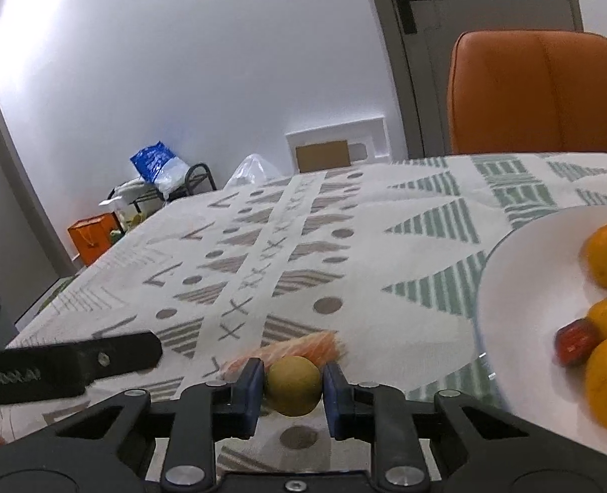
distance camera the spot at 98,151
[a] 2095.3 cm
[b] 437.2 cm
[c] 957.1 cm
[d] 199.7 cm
[d]
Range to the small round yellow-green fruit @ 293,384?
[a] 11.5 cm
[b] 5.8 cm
[a]
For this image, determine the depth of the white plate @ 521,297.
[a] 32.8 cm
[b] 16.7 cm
[b]
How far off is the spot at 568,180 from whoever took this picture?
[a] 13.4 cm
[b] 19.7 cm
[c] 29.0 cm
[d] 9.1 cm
[c]
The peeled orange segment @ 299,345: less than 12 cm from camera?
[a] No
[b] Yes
[a]
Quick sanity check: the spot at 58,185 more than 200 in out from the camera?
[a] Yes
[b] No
[b]
